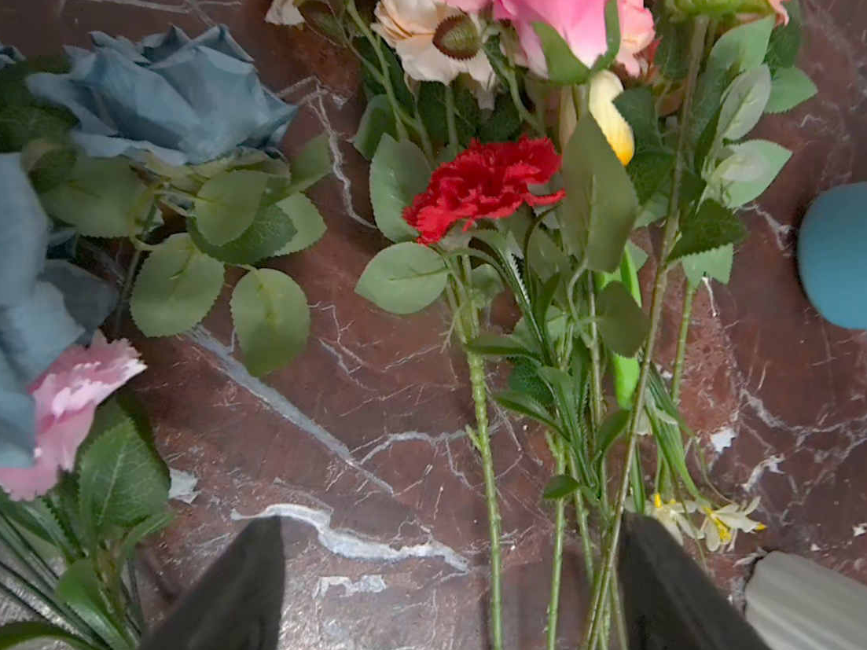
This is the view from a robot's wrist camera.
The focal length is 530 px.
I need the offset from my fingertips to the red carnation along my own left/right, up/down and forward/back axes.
Right: 11 mm / up: 12 mm / forward: 139 mm.
